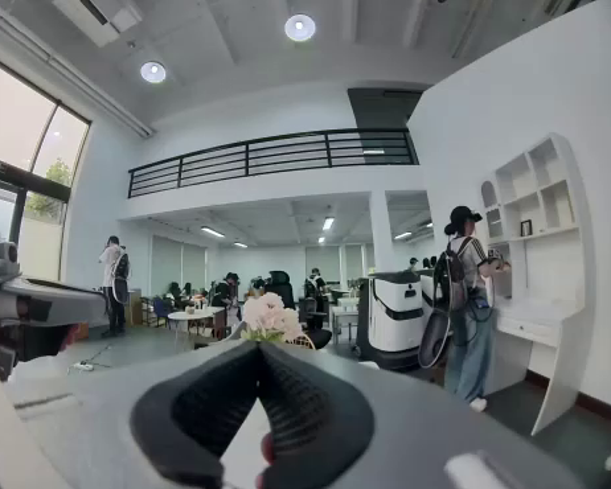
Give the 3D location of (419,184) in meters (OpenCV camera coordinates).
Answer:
(2.027, -1.020, 3.340)

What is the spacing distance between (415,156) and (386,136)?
69.2cm

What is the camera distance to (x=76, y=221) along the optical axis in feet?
7.64

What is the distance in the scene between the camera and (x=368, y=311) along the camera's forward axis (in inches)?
94.38

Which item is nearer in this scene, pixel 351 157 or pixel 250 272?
pixel 351 157

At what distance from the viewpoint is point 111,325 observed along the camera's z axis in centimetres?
236.7

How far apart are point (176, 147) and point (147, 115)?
1.75 m

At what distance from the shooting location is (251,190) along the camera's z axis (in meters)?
3.40

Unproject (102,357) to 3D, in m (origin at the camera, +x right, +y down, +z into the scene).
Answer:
(-2.491, 1.519, 1.525)

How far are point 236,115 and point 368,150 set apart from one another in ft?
9.62

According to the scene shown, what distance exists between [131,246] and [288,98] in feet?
17.05

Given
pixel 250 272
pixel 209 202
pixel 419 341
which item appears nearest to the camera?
pixel 419 341

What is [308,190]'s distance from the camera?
337.4 centimetres

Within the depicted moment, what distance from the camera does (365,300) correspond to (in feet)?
8.12

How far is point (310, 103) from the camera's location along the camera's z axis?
3853 millimetres

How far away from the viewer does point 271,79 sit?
3777 millimetres

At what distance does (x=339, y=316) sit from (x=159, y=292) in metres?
4.81

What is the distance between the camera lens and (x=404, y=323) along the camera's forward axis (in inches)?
82.66

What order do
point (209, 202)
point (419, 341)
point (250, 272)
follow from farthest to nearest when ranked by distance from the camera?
point (250, 272) → point (209, 202) → point (419, 341)

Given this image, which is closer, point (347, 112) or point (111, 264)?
point (111, 264)

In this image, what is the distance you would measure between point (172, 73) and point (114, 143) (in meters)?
2.33

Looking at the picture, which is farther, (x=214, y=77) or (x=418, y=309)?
(x=214, y=77)

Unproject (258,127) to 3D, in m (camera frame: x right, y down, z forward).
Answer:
(-0.901, -2.485, 3.772)
